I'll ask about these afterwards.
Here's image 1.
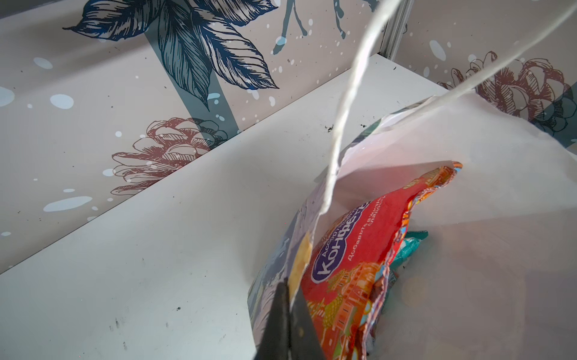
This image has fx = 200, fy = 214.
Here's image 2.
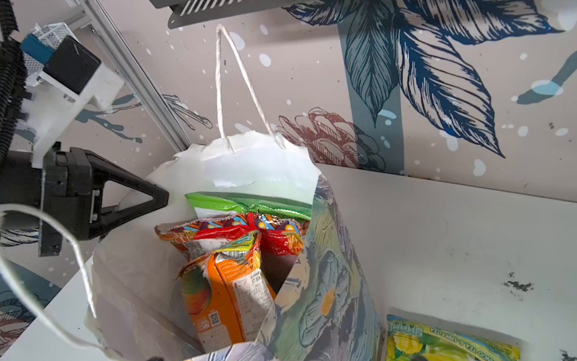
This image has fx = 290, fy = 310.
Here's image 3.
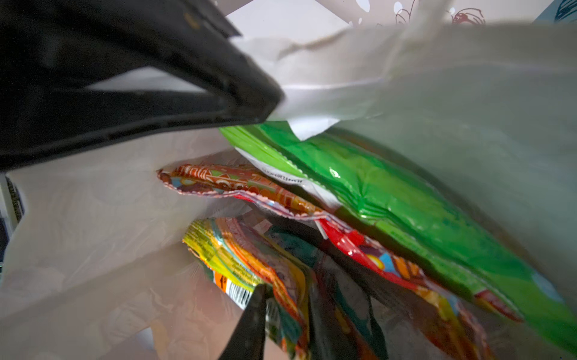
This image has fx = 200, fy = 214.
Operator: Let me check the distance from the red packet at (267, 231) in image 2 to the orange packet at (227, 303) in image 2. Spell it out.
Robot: Seven centimetres
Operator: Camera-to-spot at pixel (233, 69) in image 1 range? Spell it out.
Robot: Forty-four centimetres
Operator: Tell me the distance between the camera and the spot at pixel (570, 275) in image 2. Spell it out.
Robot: Thirty-four centimetres
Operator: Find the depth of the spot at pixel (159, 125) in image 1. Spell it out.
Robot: Forty-one centimetres
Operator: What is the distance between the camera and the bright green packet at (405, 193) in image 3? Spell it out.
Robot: Nine centimetres
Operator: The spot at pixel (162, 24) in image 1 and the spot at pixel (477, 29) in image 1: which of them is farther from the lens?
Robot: The spot at pixel (477, 29) in image 1
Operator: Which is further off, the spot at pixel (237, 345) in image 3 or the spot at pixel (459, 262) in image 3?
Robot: The spot at pixel (459, 262) in image 3
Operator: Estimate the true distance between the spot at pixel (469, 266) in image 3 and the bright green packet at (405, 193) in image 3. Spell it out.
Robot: Four centimetres
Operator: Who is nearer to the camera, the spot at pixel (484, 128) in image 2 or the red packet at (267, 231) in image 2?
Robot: The red packet at (267, 231) in image 2
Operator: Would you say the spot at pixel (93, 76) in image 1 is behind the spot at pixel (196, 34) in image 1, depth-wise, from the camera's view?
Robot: Nope
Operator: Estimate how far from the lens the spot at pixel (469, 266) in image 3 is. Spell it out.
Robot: Nine centimetres
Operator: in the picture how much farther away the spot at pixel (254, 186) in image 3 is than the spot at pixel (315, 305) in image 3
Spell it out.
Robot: Three centimetres
